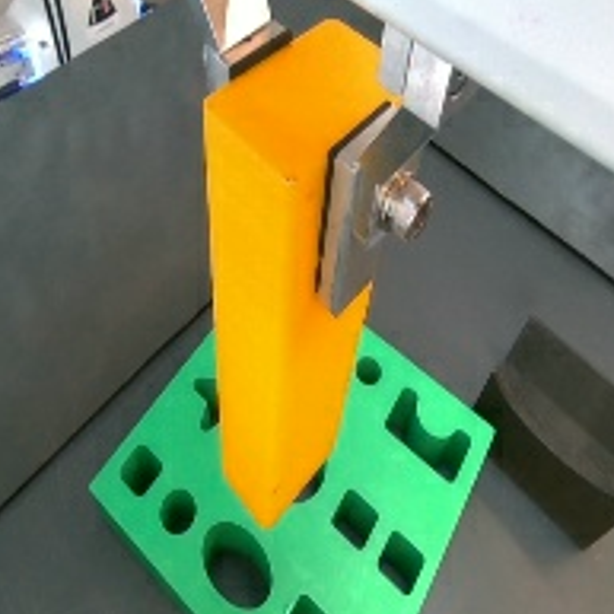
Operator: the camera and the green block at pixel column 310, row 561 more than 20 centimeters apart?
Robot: Yep.
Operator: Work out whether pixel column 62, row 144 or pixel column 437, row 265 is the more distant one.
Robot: Pixel column 437, row 265.
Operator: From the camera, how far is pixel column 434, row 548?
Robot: About 36.3 centimeters.
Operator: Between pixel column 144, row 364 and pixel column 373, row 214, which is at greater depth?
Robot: Pixel column 144, row 364.
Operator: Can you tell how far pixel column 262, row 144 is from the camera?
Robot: About 11.7 centimeters.
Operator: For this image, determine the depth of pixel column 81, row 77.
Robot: About 39.5 centimeters.
